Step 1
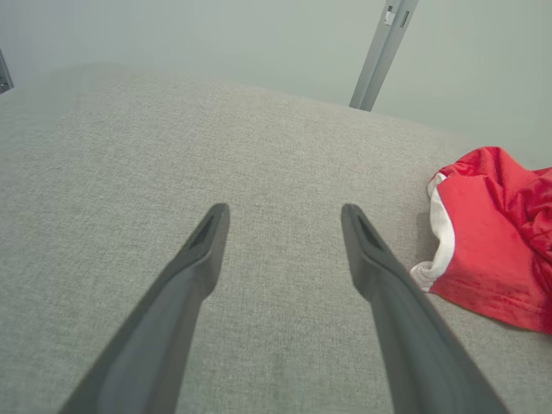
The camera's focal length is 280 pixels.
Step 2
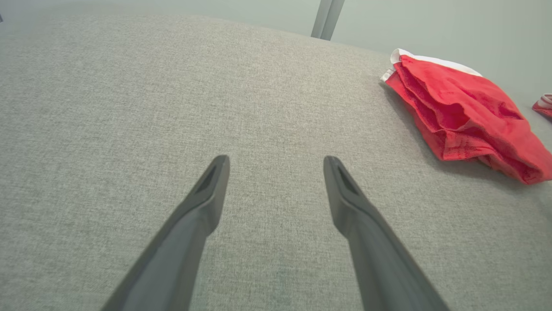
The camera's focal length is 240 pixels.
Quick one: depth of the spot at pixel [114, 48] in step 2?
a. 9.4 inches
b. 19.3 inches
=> a
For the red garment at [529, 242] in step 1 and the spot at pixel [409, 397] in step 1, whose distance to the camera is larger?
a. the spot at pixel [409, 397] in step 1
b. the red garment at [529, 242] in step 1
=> b
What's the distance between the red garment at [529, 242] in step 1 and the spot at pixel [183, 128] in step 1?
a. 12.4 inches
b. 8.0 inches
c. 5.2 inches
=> a
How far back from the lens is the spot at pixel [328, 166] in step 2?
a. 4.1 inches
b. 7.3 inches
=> a
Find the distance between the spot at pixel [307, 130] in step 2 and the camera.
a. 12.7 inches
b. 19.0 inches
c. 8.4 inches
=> c
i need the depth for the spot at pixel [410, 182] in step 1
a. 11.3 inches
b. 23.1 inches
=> a
